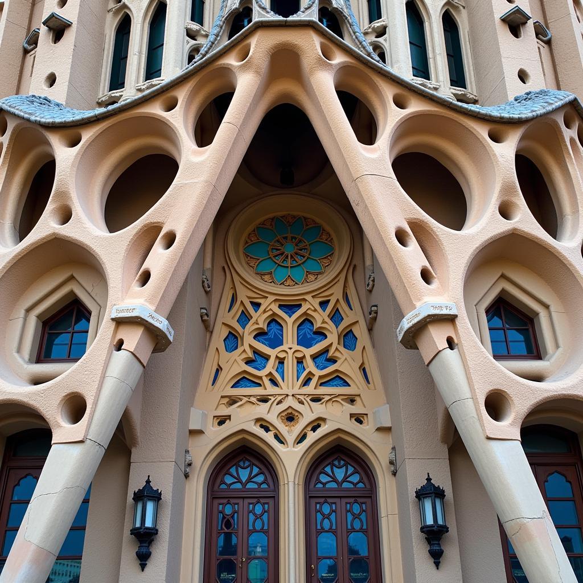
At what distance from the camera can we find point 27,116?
9633mm

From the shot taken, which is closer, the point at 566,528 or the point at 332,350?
the point at 566,528

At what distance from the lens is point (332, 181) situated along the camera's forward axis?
40.5 ft

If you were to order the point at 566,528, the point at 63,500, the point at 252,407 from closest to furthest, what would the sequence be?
1. the point at 63,500
2. the point at 566,528
3. the point at 252,407

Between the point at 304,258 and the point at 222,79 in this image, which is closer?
the point at 222,79

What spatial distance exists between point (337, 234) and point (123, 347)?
5269 mm

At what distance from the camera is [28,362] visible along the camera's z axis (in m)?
9.40

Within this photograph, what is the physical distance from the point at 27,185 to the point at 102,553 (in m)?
5.36

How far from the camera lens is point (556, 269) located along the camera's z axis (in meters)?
9.18

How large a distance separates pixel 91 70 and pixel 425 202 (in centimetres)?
642

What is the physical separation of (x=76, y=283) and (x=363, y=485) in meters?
5.13

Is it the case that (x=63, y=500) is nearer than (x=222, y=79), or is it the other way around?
(x=63, y=500)

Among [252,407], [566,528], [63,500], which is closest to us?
[63,500]

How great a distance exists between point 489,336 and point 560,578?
3.40 m

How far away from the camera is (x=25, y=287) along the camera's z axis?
9664mm

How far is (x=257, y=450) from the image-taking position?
410 inches

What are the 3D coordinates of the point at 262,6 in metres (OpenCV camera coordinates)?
(-0.44, -4.31, 10.38)

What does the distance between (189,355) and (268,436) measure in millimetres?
1696

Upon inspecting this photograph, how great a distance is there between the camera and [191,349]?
403 inches

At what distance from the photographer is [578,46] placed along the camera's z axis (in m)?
12.6

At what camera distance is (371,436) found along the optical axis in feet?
33.5

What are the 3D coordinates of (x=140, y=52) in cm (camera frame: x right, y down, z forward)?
(-274, -433, 1245)

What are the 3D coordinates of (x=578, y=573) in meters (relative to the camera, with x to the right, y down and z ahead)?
(3.69, 3.62, 8.82)
